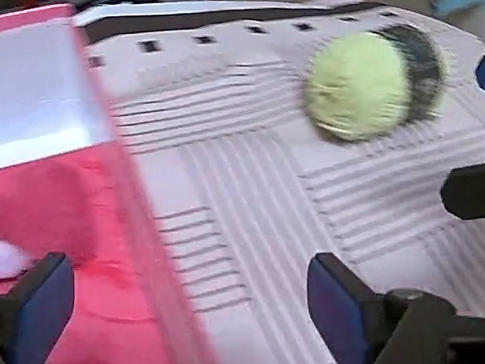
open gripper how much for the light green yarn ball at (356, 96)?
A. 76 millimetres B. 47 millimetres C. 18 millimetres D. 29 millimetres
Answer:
A
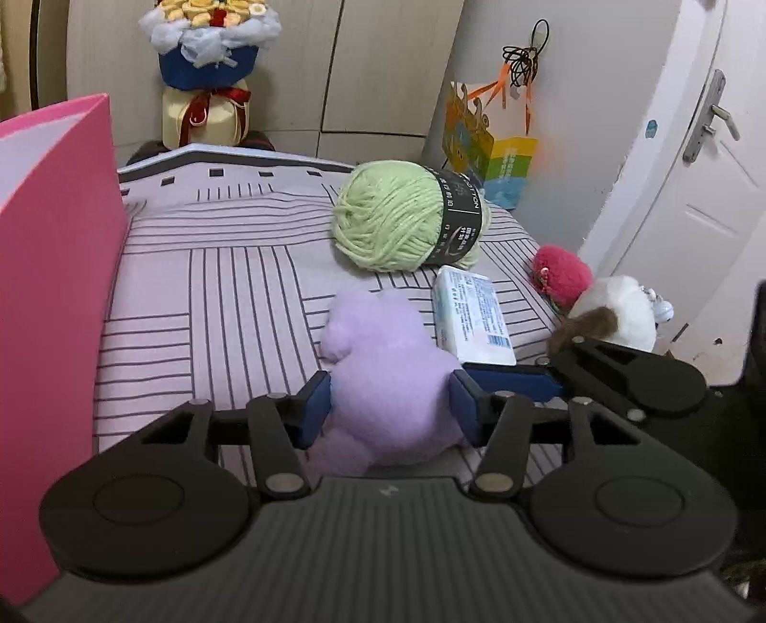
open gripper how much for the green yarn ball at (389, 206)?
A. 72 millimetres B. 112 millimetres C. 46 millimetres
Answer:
A
